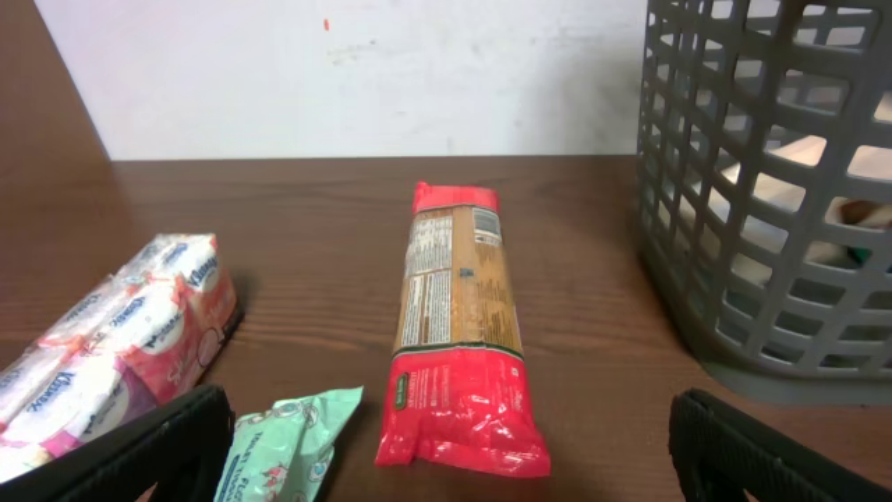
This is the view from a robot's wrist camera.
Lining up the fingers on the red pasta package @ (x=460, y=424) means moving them 0.007 m to the right and 0.119 m down.
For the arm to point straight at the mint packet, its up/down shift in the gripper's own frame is 0.105 m down.
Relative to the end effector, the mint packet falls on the left.
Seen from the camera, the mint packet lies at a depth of 0.216 m.
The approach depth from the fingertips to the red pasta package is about 0.107 m.
